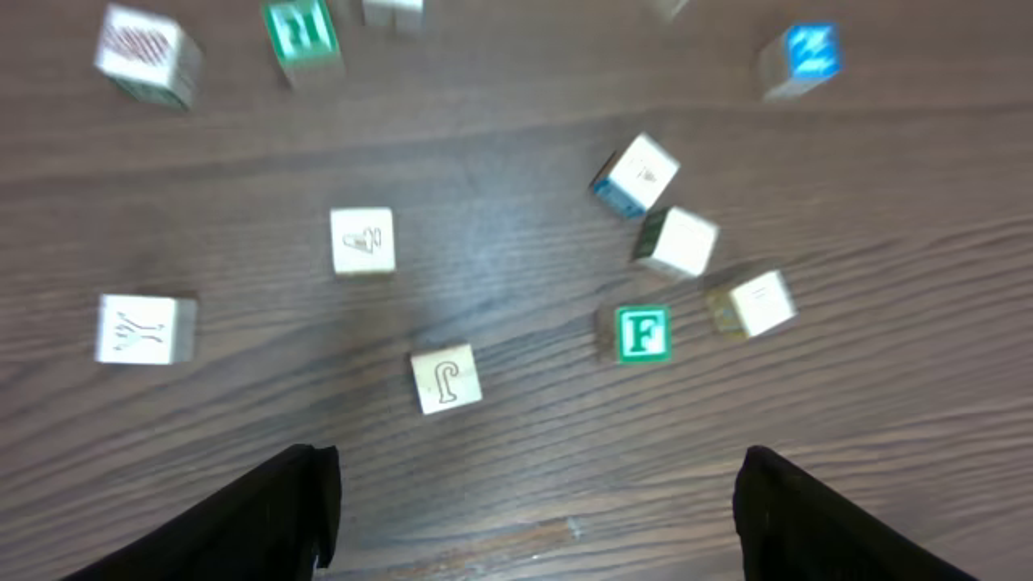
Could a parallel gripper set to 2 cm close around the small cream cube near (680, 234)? no
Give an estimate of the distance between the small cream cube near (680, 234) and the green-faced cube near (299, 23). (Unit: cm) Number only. 22.1
